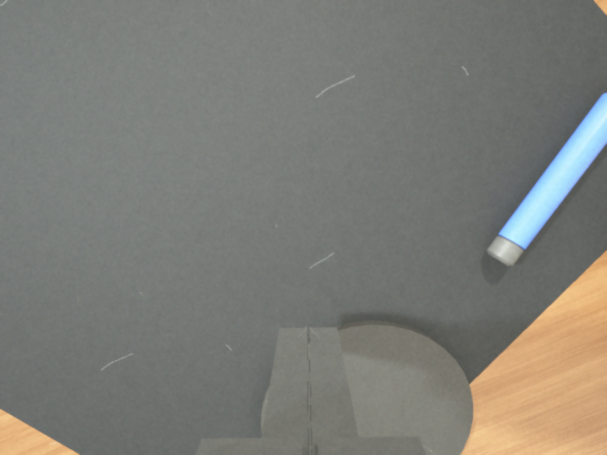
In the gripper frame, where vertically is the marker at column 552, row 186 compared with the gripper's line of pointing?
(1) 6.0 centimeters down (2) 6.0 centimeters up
2
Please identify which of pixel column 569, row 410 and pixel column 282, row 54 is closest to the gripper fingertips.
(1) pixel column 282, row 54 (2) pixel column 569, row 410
1
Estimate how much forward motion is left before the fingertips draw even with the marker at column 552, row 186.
1.7 centimeters
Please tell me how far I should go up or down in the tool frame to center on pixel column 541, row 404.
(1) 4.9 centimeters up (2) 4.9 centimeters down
2
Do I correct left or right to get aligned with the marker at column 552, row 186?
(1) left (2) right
2
